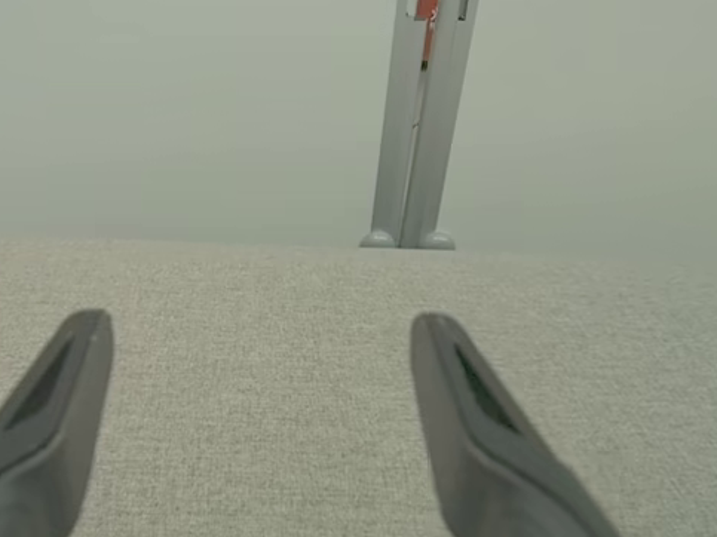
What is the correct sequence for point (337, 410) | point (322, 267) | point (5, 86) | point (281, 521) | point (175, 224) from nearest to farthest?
point (281, 521) → point (337, 410) → point (322, 267) → point (5, 86) → point (175, 224)

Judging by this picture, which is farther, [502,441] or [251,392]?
[251,392]

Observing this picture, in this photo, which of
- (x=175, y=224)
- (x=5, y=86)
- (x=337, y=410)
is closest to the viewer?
(x=337, y=410)

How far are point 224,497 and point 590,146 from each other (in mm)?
655

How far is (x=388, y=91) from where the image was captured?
2.471ft

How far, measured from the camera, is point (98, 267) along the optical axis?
41.5cm

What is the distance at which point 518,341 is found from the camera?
0.381 m

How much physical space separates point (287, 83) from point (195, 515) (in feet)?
1.810

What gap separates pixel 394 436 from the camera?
0.302 meters

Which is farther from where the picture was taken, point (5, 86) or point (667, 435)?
point (5, 86)

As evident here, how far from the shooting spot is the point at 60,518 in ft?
0.253

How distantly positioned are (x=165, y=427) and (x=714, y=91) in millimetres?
717

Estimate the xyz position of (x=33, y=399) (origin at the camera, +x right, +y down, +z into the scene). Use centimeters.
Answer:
(-3.9, 1.6, 8.2)

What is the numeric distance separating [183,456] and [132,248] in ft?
0.662

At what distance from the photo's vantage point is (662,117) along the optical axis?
31.81 inches

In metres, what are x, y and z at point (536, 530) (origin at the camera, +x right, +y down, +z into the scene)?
(0.017, 0.026, 0.074)

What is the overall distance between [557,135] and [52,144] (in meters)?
0.524

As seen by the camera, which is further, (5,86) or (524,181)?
(524,181)

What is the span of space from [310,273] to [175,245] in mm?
92

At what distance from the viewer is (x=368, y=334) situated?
0.370m

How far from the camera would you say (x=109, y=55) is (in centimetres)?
68.8

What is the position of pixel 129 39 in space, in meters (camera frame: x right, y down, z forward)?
(-0.220, -0.224, 0.685)

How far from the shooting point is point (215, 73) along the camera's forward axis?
714 mm
